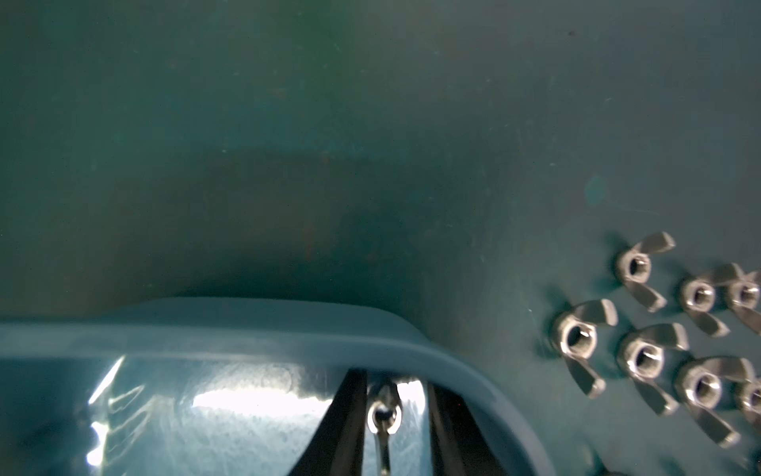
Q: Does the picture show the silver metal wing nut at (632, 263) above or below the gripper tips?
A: above
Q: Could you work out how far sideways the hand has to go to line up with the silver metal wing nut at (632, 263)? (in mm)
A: 131 millimeters to the right
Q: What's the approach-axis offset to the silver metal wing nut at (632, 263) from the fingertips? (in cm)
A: 5.7 centimeters
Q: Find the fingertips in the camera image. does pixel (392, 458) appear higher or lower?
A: lower
